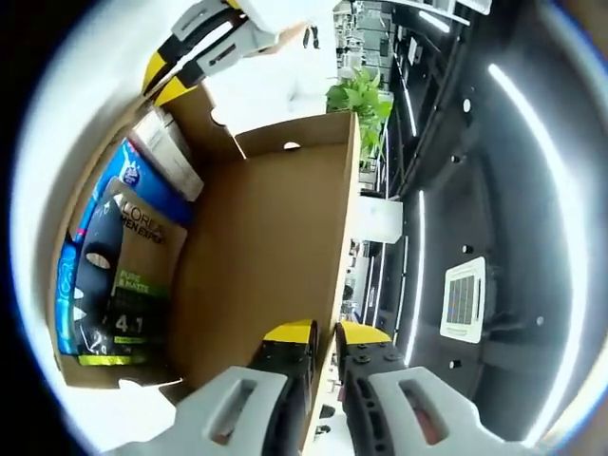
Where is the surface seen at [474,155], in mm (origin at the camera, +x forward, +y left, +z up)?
(2007, -2167, 1063)

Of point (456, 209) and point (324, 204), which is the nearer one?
point (324, 204)

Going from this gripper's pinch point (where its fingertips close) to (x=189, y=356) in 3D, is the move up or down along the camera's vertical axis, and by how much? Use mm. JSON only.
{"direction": "down", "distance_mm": 75}

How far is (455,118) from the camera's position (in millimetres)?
2392

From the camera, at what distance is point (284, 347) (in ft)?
0.252

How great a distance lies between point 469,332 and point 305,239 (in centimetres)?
252.2

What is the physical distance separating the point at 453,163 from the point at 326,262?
349.5 cm

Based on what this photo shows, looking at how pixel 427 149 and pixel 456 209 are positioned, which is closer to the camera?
pixel 456 209

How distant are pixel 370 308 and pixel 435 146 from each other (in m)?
4.494

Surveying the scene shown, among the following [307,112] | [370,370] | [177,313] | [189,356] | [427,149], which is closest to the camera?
[370,370]

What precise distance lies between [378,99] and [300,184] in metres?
0.508

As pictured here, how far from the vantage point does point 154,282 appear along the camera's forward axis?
0.153m

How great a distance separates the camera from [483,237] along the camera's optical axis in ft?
5.973

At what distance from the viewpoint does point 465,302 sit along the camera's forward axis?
5.982ft

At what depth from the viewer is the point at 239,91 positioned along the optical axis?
1.034ft

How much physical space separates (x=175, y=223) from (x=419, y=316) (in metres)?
3.955

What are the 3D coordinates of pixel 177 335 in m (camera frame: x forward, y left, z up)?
(0.160, 0.156, -0.115)

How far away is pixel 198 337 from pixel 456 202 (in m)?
3.305

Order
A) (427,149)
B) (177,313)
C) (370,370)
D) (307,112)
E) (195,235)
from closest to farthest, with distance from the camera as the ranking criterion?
(370,370)
(177,313)
(195,235)
(307,112)
(427,149)

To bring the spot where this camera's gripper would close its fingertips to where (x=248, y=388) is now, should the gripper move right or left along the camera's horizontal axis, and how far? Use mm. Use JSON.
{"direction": "left", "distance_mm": 36}

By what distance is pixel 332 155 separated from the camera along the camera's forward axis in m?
0.198

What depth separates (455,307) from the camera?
2014 mm

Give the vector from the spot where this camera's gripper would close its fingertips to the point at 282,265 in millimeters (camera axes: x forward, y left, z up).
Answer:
(36, 41, 27)

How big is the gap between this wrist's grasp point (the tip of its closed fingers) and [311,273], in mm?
39

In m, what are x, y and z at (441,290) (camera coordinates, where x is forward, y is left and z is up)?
(2.609, -1.911, -0.906)

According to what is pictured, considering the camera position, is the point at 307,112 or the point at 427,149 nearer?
the point at 307,112

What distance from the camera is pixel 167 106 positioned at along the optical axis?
14.6 centimetres
